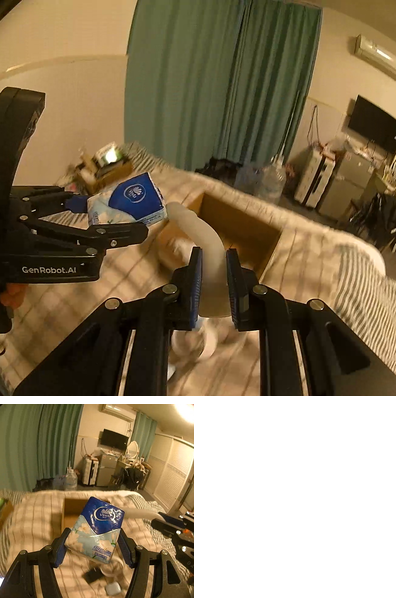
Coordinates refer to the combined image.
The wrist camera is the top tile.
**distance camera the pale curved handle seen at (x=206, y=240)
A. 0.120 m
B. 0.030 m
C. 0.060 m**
A.

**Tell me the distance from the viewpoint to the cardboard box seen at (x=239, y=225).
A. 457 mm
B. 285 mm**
A.

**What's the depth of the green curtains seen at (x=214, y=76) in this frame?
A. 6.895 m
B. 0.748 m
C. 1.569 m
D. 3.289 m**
C.

